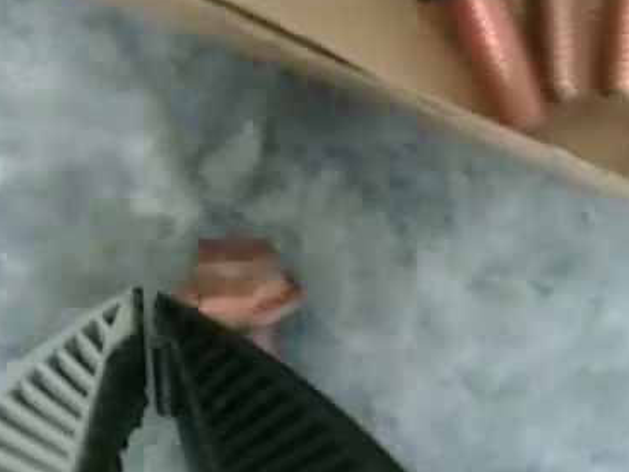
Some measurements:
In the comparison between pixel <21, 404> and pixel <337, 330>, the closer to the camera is pixel <21, 404>.
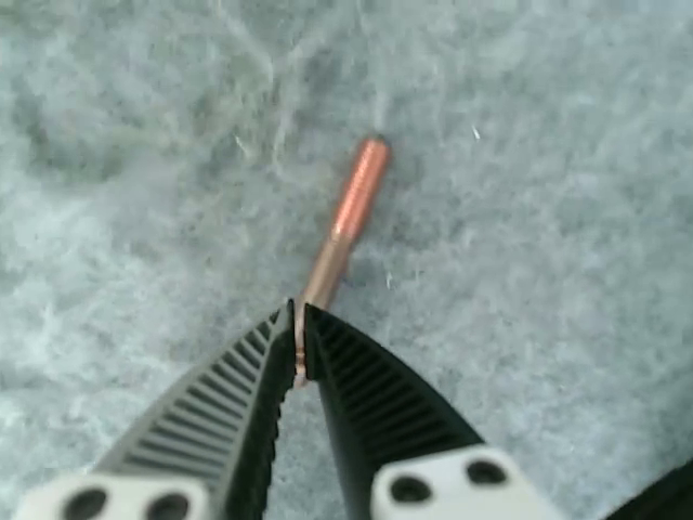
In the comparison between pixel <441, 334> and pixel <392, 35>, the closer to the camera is pixel <392, 35>.
